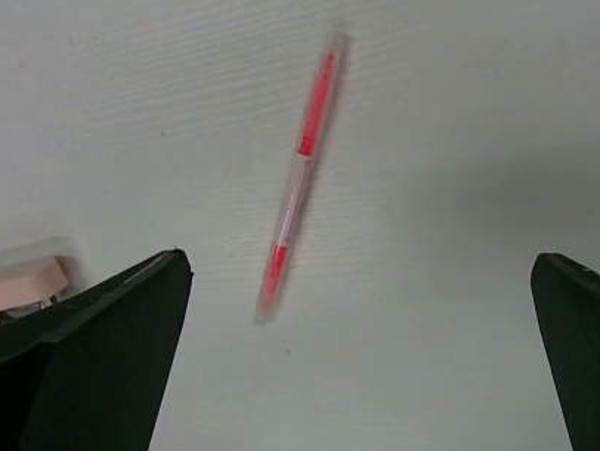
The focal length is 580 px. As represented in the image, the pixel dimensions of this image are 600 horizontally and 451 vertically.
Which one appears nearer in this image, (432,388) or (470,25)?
(470,25)

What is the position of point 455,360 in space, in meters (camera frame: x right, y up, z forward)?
(0.078, -0.067, 0.289)

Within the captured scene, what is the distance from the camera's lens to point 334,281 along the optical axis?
0.287m

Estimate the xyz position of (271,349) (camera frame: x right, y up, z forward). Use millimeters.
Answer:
(-15, -66, 319)

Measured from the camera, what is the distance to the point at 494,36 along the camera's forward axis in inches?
8.46

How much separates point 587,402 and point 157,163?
0.735ft

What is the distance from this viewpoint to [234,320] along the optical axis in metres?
0.316

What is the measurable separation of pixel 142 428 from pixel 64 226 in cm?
21.7

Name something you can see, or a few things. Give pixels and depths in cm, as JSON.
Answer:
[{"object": "loose pen", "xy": [299, 175], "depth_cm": 26.4}]

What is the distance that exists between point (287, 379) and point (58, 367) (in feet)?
0.791

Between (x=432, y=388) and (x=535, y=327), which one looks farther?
(x=432, y=388)

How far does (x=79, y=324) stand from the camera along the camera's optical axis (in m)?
0.101

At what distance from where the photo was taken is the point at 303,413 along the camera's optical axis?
333mm

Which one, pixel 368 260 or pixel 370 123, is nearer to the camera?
pixel 370 123

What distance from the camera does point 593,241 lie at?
0.241 m

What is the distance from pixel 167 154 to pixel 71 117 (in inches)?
2.00

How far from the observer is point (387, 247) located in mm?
270

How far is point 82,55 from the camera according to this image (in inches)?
10.66
